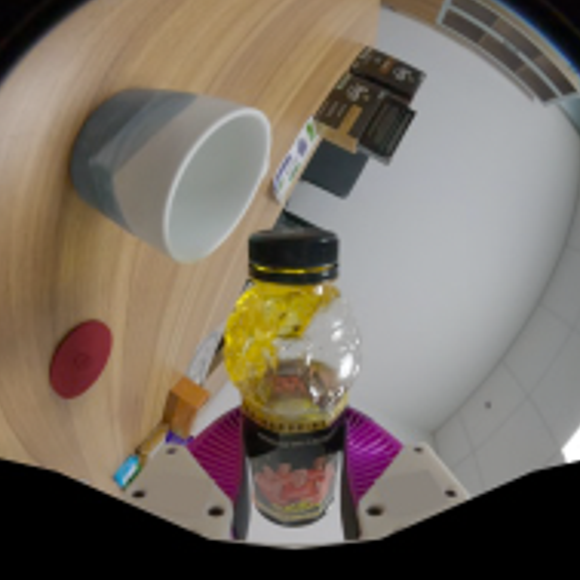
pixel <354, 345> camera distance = 0.099 m
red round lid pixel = <78, 357>
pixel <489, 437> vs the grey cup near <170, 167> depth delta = 1.239 m
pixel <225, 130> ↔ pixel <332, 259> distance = 0.105 m
